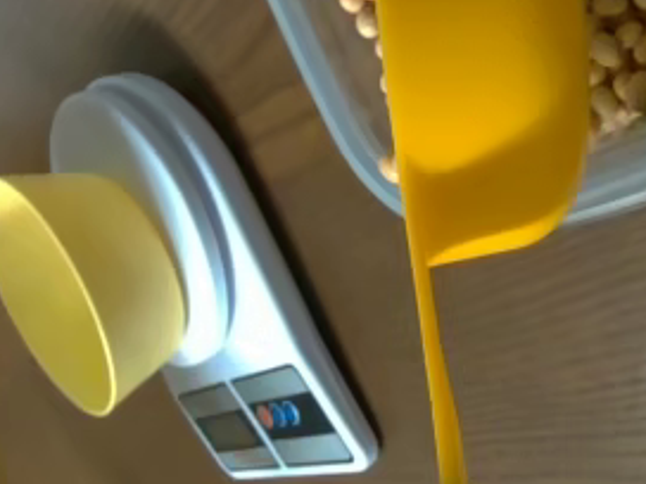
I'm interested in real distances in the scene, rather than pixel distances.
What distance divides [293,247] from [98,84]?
12.1 centimetres

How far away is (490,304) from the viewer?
27.6 cm

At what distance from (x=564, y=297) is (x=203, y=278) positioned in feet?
0.56

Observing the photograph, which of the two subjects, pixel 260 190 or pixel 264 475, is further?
pixel 264 475

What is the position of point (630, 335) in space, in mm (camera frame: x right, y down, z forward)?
(98, 29, 232)

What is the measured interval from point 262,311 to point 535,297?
0.14m

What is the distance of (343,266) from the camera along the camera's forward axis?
33.6cm

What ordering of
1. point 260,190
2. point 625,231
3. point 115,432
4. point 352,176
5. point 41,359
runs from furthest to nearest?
point 115,432 > point 41,359 > point 260,190 > point 352,176 > point 625,231

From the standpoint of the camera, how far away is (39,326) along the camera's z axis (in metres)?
0.43

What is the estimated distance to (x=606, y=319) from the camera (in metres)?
0.24

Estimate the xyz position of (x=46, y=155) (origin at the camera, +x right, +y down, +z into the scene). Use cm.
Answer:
(-17.6, -5.4, 54.6)

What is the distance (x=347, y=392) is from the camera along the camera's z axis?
0.36 m

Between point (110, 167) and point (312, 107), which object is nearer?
point (312, 107)

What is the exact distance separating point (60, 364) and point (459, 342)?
22.5cm

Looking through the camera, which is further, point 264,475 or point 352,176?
point 264,475

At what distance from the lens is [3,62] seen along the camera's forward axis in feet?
1.78

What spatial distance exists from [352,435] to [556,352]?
125 millimetres

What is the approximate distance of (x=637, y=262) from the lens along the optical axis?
0.22m

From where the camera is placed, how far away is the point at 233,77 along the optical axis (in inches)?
13.81

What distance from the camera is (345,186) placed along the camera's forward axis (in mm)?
317

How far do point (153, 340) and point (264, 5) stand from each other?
0.15 m

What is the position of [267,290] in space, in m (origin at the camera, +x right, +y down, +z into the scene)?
(-0.023, 0.022, 0.348)

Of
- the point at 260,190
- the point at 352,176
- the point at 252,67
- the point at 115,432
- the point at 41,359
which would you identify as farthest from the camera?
the point at 115,432
